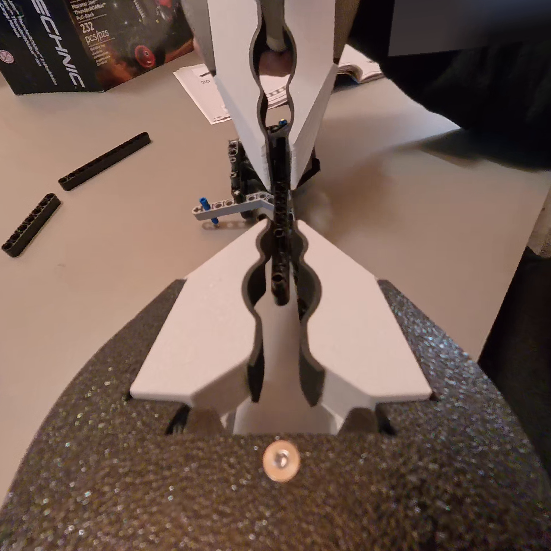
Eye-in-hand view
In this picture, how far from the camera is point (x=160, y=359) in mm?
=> 74 mm
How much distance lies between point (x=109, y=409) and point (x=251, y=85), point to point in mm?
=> 151 mm
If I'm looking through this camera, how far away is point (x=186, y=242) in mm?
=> 216 mm
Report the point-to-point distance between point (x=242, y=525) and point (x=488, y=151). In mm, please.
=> 350 mm
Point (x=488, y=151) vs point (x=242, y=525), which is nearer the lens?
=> Point (x=242, y=525)
